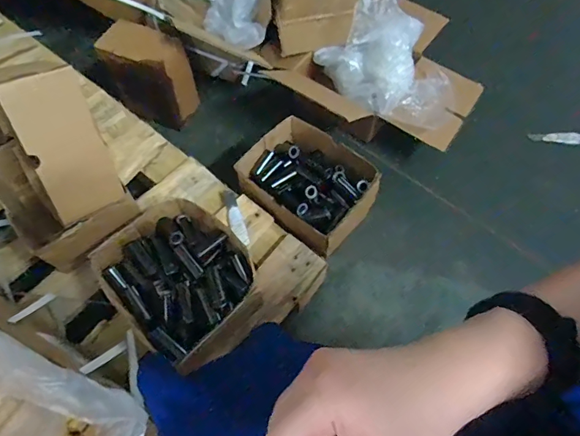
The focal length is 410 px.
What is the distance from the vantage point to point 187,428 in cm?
47.6

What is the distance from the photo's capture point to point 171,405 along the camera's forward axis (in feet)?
1.574

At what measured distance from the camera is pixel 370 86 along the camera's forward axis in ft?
2.593

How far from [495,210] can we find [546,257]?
0.123 m

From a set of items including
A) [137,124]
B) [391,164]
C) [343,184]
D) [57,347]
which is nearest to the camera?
[57,347]

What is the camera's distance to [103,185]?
0.579m

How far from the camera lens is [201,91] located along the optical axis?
899 millimetres

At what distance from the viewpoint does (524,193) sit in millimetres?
747

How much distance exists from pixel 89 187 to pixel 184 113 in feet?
1.167

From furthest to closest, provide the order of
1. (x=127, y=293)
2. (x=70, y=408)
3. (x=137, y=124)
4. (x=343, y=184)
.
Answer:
(x=137, y=124) → (x=343, y=184) → (x=127, y=293) → (x=70, y=408)

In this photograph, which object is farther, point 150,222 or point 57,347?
point 150,222

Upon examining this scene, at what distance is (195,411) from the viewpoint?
484 mm

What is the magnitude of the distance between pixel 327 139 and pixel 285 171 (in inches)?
3.61

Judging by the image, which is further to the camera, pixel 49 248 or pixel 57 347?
pixel 49 248

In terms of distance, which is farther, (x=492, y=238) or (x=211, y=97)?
(x=211, y=97)

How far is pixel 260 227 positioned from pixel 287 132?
0.187 meters

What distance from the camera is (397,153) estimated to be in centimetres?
84.8

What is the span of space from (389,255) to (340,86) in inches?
14.09

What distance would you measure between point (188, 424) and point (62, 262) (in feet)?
0.987

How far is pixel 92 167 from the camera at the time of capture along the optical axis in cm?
56.3

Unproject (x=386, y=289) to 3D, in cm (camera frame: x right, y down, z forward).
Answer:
(17.7, 13.0, 75.3)

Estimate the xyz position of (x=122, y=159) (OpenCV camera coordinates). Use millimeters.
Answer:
(-299, -106, 739)

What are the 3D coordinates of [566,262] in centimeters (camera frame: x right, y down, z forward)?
(50.1, 7.9, 73.7)
